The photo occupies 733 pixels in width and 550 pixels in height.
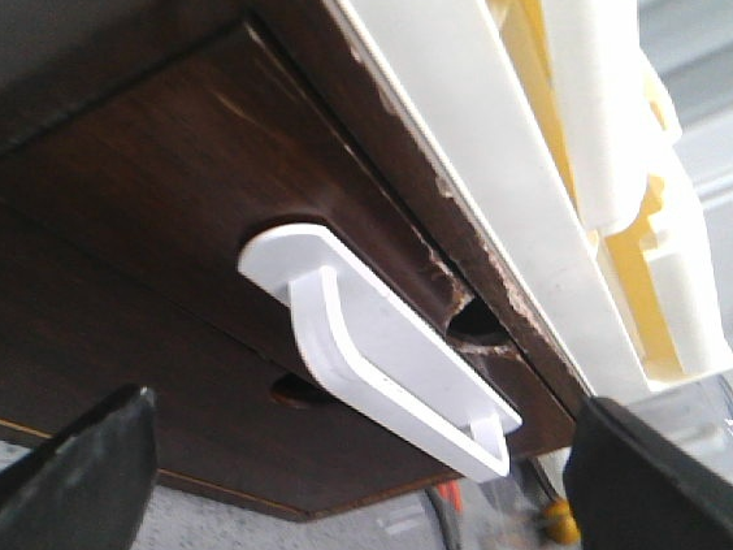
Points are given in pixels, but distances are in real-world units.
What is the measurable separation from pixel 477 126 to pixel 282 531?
0.336 meters

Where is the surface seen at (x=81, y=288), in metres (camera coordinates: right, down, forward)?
(-0.083, 0.004, 0.189)

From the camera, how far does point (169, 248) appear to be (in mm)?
179

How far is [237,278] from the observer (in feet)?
0.640

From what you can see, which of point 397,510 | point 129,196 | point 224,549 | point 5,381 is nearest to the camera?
point 129,196

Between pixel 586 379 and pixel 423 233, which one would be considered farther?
pixel 586 379

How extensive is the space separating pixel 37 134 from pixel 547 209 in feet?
0.476

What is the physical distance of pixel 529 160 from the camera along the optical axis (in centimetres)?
18.5

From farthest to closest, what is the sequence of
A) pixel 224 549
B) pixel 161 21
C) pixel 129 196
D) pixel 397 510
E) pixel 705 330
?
pixel 397 510
pixel 224 549
pixel 705 330
pixel 129 196
pixel 161 21

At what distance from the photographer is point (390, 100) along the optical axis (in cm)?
15.3

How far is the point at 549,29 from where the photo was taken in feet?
0.503

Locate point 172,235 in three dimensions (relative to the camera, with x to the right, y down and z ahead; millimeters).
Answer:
(-53, -11, 175)

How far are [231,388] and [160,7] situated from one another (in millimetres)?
165

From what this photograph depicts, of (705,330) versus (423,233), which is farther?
(705,330)

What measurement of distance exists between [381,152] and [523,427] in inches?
8.81

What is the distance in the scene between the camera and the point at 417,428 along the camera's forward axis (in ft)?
0.745

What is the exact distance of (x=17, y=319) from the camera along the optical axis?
0.649 feet

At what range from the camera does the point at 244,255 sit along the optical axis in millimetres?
183

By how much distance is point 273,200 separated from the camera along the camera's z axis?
0.170 meters

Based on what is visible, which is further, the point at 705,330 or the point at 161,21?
the point at 705,330

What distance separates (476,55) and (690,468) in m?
0.104

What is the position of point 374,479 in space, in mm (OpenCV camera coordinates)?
(5, 121, 385)

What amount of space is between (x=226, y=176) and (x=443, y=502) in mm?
607
